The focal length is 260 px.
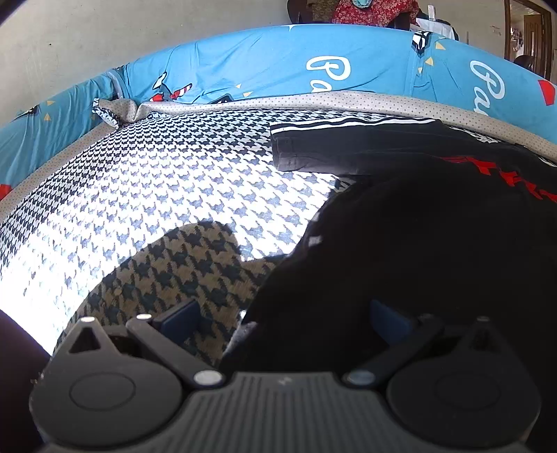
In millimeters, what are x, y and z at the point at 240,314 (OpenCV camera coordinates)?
(-26, 44, 151)

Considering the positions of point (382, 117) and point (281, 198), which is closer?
point (281, 198)

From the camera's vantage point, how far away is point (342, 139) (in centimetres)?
29.1

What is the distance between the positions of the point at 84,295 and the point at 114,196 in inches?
6.18

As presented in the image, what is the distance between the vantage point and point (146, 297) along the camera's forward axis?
0.162 metres

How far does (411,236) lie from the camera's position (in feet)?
0.561

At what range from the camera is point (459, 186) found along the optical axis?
21.4 cm

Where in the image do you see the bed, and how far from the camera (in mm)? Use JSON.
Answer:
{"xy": [146, 181], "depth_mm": 288}

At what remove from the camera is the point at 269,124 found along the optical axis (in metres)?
0.372

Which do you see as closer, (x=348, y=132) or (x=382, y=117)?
(x=348, y=132)

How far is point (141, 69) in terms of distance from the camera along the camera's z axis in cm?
48.5

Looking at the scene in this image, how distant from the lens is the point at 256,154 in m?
0.306

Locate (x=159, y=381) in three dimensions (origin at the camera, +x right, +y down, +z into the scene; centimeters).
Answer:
(-3.3, 3.6, 5.5)

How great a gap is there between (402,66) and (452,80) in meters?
0.099

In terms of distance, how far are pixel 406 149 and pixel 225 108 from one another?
0.356m

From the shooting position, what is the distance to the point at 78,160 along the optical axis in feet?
1.256

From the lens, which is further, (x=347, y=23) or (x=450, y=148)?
(x=347, y=23)

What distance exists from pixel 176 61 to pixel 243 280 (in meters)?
0.578
